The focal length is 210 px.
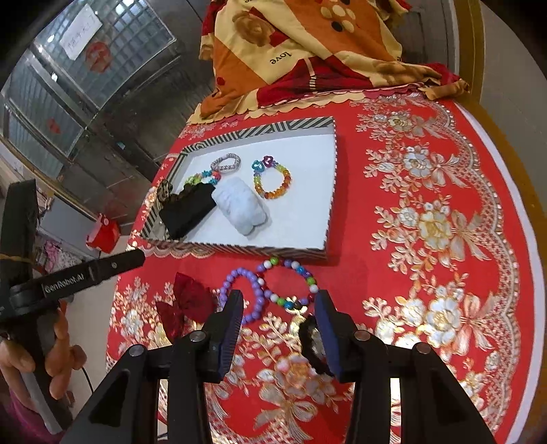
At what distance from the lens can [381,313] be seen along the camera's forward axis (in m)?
0.190

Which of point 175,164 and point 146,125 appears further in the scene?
point 146,125

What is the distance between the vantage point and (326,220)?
0.251m

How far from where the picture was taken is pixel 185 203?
0.310 metres

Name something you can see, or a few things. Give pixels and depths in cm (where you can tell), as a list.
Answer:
- purple bracelet [254,297]
- striped tray [239,246]: 23.8 cm
- red tablecloth [427,191]: 22.0 cm
- small red box [102,234]: 179.1 cm

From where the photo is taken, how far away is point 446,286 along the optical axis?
17.0 centimetres

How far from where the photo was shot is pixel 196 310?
245 mm

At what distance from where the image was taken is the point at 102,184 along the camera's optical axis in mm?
1270

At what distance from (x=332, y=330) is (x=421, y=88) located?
51.9cm

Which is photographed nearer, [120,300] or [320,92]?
[120,300]

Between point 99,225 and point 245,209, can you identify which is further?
point 99,225

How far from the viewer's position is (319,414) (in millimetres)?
163

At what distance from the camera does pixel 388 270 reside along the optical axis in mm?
204

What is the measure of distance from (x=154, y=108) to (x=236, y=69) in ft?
1.894

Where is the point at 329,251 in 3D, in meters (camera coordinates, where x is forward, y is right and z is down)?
(0.239, 0.062, 0.011)

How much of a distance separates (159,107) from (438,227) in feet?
3.554

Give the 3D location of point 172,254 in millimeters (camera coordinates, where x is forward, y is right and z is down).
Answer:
(328, -175, 21)

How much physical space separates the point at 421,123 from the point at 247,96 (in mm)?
398
